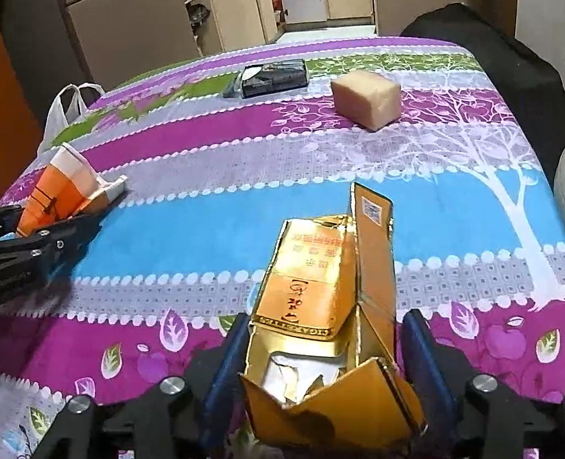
From the lens, the spot at pixel (51, 166) is about 195 millimetres away.
The nearer to the camera, of the spot at pixel (435, 407) and the spot at pixel (78, 171), is the spot at pixel (435, 407).
The spot at pixel (137, 48) lies at roughly 911 millimetres from the camera.
Looking through the camera, the spot at pixel (355, 210) is about 127 millimetres away.
The nearer to the camera, of the spot at pixel (276, 222) and the spot at pixel (192, 15), is the spot at pixel (276, 222).
In the real scene, the spot at pixel (276, 222) and the spot at pixel (51, 166) are separated by 173 millimetres, point to point.
